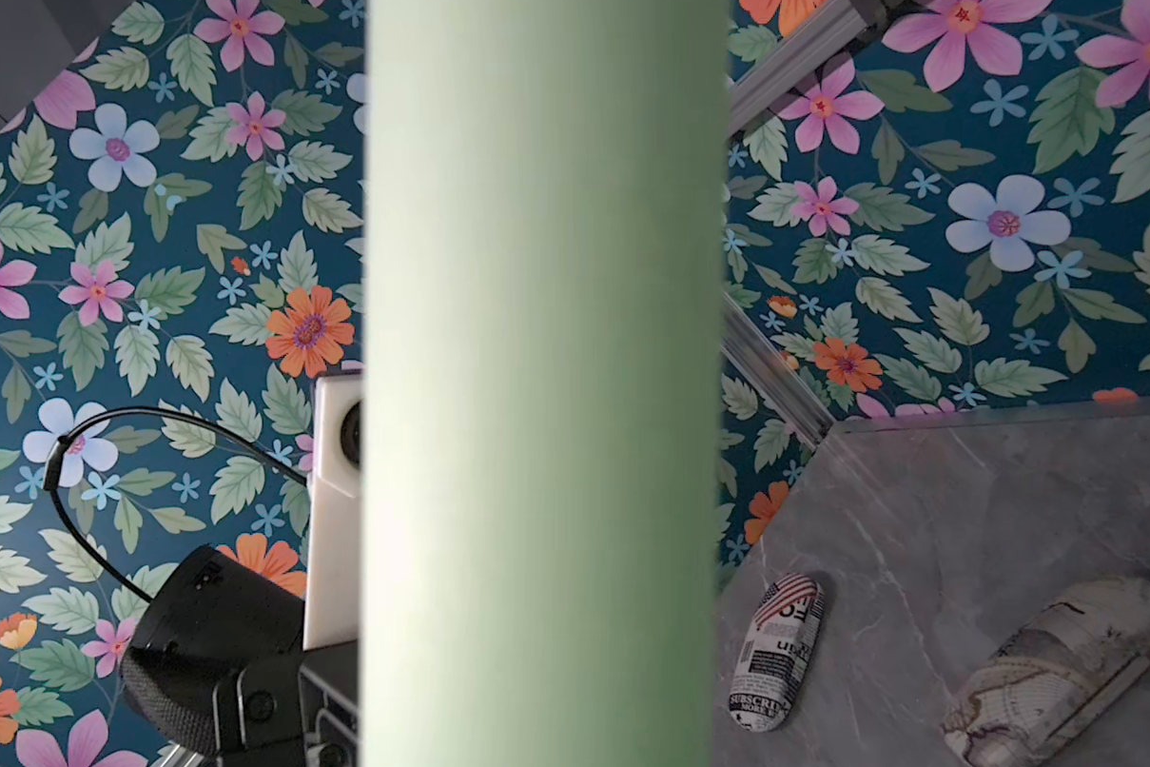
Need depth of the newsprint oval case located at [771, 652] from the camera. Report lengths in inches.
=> 24.6 in
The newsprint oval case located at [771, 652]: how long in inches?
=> 6.5 in
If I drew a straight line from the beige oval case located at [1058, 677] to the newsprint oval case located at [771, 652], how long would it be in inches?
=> 9.1 in
